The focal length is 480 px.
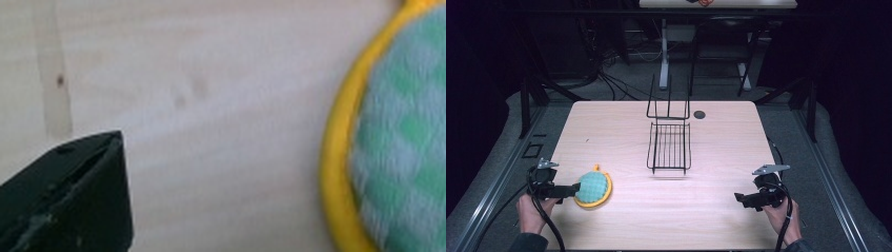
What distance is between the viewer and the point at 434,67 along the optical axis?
5.74 inches

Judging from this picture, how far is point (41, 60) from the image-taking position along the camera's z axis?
8.08 inches

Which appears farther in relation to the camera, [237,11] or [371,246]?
[237,11]

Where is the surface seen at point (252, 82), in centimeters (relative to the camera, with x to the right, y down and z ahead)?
(1.2, -1.7, 18.7)

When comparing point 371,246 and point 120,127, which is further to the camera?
point 120,127

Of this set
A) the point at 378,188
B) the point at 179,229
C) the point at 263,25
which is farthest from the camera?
the point at 263,25

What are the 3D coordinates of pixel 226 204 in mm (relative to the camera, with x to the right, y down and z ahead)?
(2, 28, 172)

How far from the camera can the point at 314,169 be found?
0.171 meters

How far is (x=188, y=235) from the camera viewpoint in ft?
0.561

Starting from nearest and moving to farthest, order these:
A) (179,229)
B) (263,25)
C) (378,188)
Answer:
(378,188) < (179,229) < (263,25)

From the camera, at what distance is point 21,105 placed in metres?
0.200

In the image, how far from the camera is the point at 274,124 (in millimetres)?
179

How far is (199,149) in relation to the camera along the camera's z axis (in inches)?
7.14

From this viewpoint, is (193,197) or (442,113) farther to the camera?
(193,197)

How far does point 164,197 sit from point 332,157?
0.202 ft

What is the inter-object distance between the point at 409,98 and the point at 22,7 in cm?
16.1

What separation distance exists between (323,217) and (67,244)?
0.106 m

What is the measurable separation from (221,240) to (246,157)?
30mm

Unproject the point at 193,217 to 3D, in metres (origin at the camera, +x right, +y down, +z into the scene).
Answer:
(-0.010, 0.032, 0.173)

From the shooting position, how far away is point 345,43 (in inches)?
7.31

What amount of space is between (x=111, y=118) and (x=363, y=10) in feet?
0.352

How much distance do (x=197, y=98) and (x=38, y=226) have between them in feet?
0.398

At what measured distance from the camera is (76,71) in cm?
20.1
